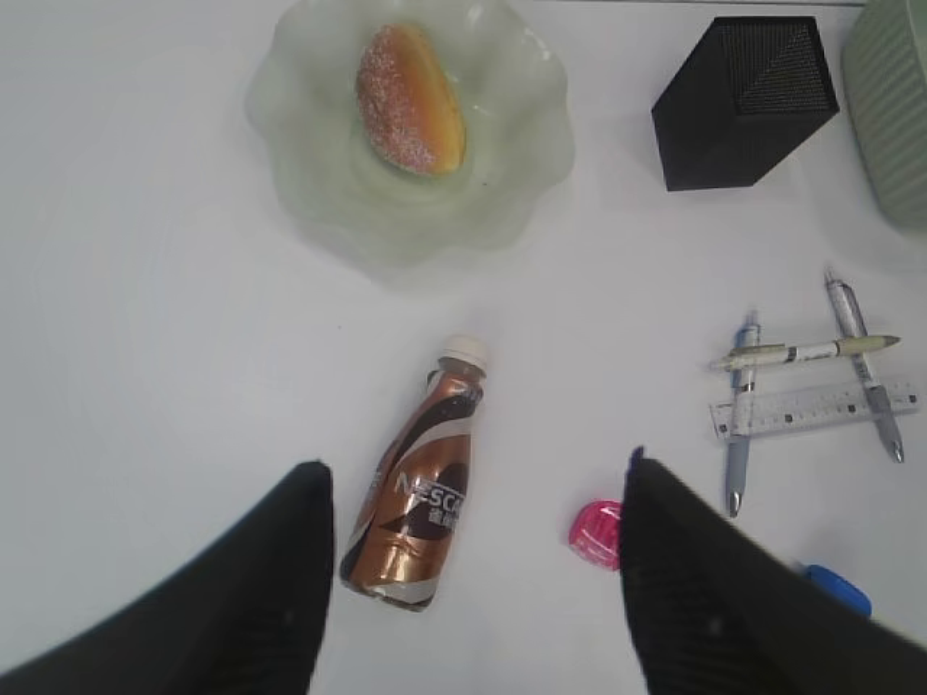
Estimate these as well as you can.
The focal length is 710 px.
Prompt: Ignore everything else; how wide is the coffee bottle? Answer in inches.
Response: The physical width of the coffee bottle comes out to 2.1 in.

Prompt: wondering how long the coffee bottle is
Answer in inches.
Response: Judging from the image, the coffee bottle is about 6.2 in long.

Prompt: What distance is the coffee bottle from the camera at? Answer in inches.
Response: From the look of it, the coffee bottle is 16.1 in from the camera.

